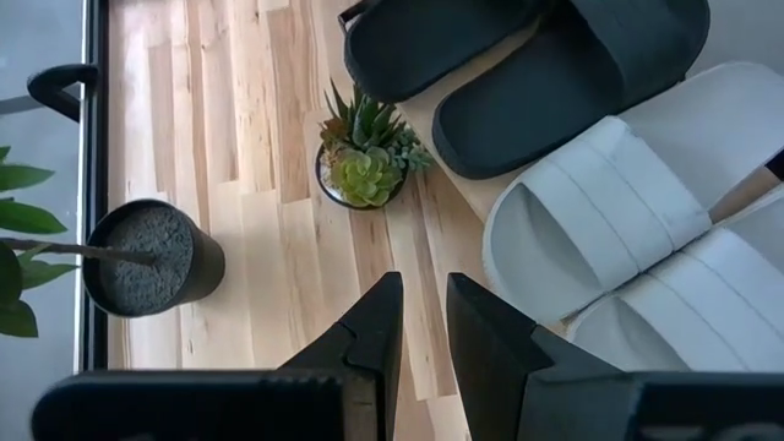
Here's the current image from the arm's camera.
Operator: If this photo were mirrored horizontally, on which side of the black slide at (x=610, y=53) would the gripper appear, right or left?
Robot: right
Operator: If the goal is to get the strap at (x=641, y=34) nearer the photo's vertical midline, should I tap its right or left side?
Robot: right
